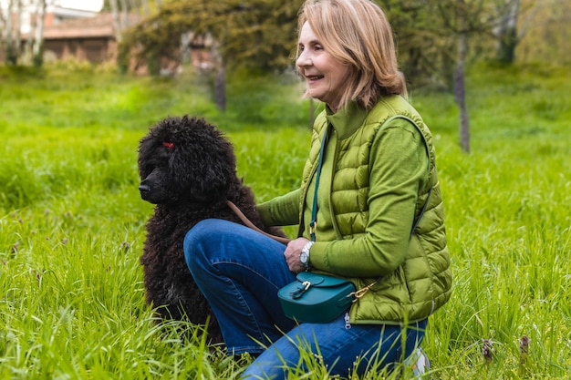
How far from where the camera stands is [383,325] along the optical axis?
2.01 meters

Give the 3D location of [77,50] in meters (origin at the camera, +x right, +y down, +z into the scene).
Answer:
(-11.03, -7.39, 31.02)

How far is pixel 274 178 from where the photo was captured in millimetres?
5375

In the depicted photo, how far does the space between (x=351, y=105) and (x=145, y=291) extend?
131cm

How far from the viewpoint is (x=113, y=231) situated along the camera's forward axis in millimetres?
4125

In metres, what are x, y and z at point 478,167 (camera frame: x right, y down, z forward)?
(2.08, -0.25, 6.32)

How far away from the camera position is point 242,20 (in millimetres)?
12758

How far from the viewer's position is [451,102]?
49.8ft

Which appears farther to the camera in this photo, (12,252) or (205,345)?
(12,252)

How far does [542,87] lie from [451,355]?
16.8m

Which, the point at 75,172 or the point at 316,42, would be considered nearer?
the point at 316,42

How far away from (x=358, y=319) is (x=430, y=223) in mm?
423

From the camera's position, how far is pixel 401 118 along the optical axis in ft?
6.54

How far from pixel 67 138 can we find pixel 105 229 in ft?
20.7

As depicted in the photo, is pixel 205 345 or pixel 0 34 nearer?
pixel 205 345

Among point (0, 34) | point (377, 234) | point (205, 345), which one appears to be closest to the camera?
point (377, 234)

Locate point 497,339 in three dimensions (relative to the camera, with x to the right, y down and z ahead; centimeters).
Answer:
(90, 64, 249)

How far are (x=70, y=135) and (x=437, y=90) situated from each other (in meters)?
9.20

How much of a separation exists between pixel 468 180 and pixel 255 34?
25.5 feet

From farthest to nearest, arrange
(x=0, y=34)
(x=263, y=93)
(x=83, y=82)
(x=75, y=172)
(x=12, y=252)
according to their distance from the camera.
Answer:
(x=0, y=34) → (x=83, y=82) → (x=263, y=93) → (x=75, y=172) → (x=12, y=252)

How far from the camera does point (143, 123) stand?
13641 mm

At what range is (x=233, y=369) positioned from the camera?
226 cm

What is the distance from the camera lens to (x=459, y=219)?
4.53m
